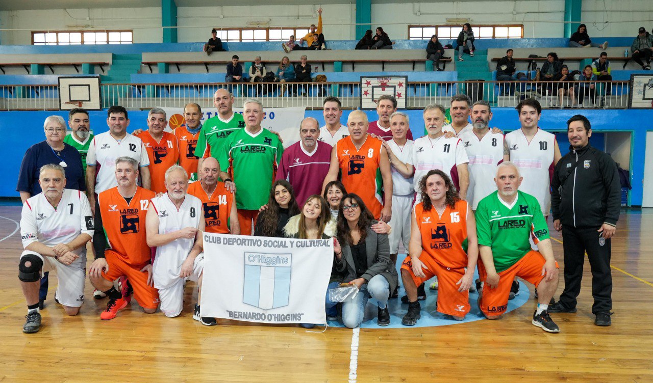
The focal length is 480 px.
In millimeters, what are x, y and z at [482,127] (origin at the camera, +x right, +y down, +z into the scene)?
(1701, -704, 5207)

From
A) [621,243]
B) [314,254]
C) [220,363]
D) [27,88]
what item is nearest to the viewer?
[220,363]

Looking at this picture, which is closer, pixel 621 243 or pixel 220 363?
pixel 220 363

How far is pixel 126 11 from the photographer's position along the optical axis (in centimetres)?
2134

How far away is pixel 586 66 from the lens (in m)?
14.8

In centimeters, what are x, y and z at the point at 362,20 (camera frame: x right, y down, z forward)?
(153, -728, 2028)

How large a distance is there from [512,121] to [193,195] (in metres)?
12.0

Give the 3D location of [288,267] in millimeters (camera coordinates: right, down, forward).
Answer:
(-338, 678, 4242)

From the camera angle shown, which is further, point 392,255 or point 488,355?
point 392,255

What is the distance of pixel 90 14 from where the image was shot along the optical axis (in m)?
21.3

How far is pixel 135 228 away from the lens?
4684 millimetres

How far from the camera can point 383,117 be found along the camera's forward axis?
5516mm

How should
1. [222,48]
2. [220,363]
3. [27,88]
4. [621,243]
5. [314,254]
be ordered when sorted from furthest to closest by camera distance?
1. [222,48]
2. [27,88]
3. [621,243]
4. [314,254]
5. [220,363]

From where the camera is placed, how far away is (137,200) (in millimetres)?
4715

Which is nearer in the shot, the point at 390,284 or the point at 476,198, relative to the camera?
the point at 390,284

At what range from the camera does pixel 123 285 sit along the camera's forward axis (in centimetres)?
479

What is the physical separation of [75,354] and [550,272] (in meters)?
4.00

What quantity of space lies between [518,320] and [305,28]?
59.9 ft

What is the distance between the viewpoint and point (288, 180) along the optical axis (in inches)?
205

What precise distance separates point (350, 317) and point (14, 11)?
80.0 feet

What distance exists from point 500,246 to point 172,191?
312 cm

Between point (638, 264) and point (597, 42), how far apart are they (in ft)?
49.6

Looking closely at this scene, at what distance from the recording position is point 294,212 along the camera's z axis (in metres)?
4.66
